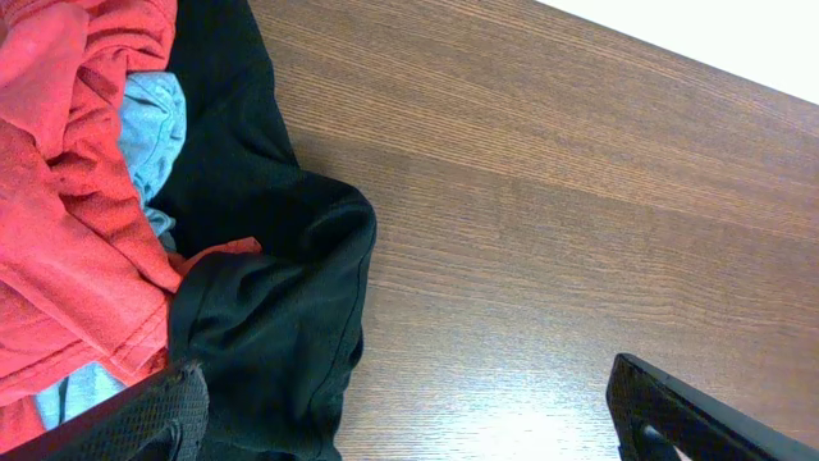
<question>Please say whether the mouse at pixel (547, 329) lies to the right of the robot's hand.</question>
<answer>Not visible</answer>
